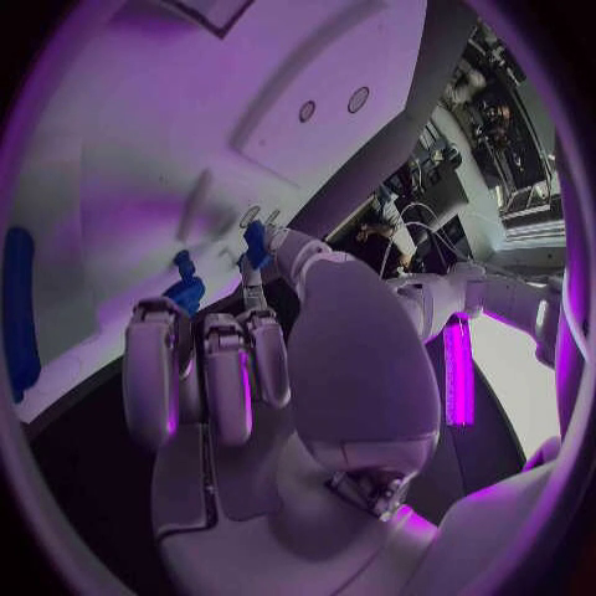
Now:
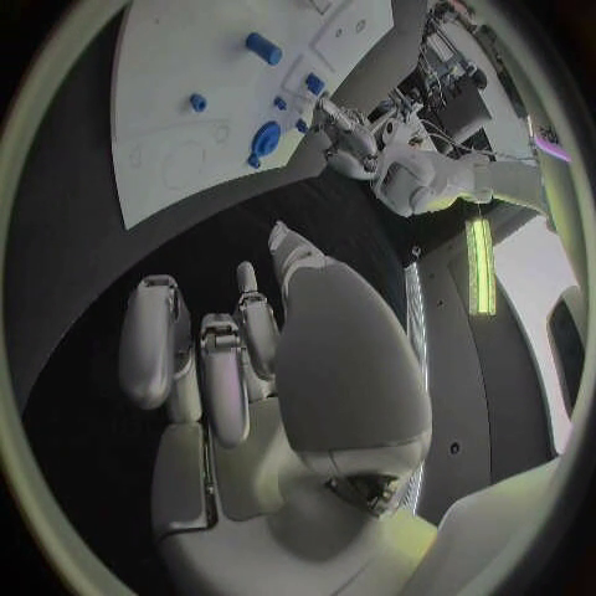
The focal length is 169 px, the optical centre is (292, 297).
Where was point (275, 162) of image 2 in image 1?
[212, 298]
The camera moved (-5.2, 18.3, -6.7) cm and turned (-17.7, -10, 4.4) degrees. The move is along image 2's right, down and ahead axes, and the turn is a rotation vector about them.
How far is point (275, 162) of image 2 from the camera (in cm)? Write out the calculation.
Same point in image 1: (212, 298)
Lens distortion: too large to triangulate
Depth by eye: about 35.5 cm
